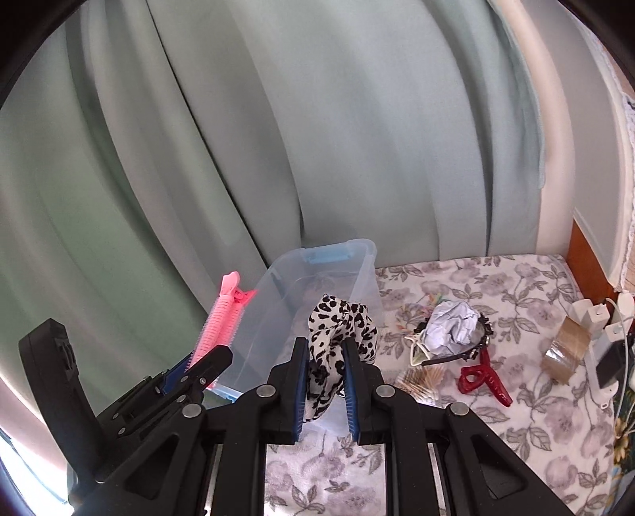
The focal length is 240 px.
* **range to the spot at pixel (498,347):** 303 millimeters
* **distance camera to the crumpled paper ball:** 307 millimeters
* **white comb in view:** nope
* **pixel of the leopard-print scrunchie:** (337,337)
